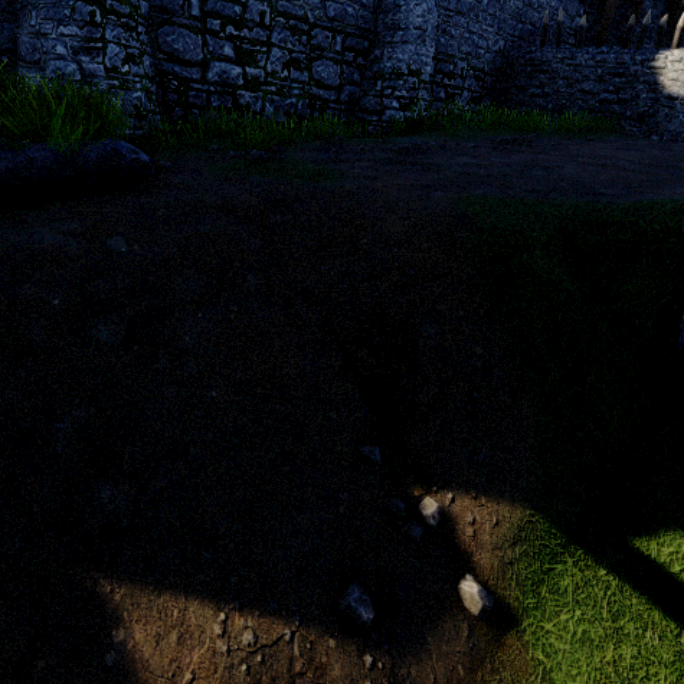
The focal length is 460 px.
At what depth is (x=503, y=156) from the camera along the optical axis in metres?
10.8

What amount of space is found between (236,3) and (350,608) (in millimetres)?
13898

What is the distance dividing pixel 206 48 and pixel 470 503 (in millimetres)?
12577

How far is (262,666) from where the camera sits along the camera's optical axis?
3.61 m

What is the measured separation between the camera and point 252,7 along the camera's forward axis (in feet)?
38.8

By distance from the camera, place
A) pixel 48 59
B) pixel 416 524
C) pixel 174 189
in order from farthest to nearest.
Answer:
pixel 48 59, pixel 174 189, pixel 416 524

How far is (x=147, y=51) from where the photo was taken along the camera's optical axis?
9.72 meters

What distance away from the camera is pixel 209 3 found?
1107 cm

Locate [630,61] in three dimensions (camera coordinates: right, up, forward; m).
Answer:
(10.82, 10.68, 16.98)

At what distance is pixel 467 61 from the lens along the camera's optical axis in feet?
60.8

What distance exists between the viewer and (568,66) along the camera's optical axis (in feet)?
60.5

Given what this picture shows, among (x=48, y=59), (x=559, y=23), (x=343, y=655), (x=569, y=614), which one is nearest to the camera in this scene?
(x=343, y=655)

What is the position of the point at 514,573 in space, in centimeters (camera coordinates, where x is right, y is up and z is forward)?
(175, -233, 505)

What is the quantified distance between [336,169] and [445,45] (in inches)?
503

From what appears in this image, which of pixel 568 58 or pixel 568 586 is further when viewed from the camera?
pixel 568 58

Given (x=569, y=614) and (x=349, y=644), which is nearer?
(x=349, y=644)

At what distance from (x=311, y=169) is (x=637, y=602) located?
7795 millimetres

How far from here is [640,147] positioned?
42.9 feet

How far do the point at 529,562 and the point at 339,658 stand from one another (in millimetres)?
2328

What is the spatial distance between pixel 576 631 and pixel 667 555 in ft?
5.01

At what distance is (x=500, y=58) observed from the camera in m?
19.9

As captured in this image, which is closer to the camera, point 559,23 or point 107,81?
point 107,81

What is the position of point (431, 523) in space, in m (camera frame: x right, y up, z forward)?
(0.87, -1.76, 4.81)
